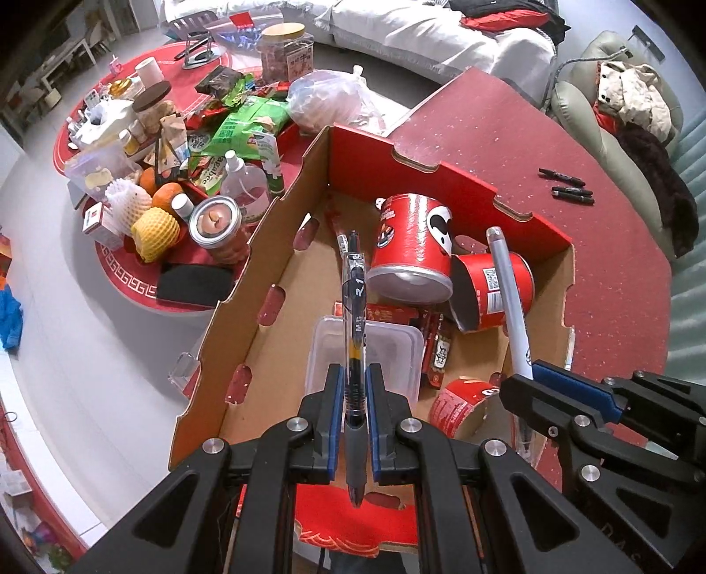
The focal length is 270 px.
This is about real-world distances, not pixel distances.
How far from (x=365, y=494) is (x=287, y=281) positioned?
0.210 metres

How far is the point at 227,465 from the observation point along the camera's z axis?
0.060 meters

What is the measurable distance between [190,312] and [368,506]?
40.1 cm

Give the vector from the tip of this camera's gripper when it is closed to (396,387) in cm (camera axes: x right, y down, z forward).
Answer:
(2.5, 1.7, 2.6)

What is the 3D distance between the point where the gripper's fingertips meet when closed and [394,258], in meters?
0.089

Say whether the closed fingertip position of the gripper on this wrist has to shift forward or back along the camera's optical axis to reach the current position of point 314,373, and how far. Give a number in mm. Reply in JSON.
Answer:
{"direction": "forward", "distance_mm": 21}

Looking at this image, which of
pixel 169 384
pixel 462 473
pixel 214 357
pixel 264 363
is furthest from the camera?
pixel 169 384

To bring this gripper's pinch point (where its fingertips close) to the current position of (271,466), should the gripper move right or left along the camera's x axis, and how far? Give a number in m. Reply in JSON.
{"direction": "left", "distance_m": 0.021}

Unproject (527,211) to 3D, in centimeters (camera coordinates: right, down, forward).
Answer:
(22.9, -12.0, 29.6)

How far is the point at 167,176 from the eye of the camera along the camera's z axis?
38.6cm

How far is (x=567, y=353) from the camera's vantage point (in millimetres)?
162

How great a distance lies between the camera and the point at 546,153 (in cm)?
33.4

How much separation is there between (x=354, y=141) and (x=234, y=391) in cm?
23.5

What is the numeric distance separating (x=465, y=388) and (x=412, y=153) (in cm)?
27.0

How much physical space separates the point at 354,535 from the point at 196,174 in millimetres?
568

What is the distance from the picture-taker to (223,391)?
19.1 cm

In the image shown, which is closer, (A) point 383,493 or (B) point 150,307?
(A) point 383,493

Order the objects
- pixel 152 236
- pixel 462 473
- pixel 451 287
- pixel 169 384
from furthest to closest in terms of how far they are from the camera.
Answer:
pixel 169 384 > pixel 152 236 > pixel 451 287 > pixel 462 473

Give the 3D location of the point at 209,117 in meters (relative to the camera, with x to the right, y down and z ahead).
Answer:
(-0.263, -0.332, 0.354)

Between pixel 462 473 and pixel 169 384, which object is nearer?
pixel 462 473

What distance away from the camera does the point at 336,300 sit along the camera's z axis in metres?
0.241

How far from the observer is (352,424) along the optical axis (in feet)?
0.347

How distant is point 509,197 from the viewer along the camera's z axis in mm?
297

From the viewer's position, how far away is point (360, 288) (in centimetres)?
10.4

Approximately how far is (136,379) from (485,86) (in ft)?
4.102

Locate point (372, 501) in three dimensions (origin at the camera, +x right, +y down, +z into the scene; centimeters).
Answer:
(1.6, 18.3, 20.0)

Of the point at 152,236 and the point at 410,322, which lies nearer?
the point at 410,322
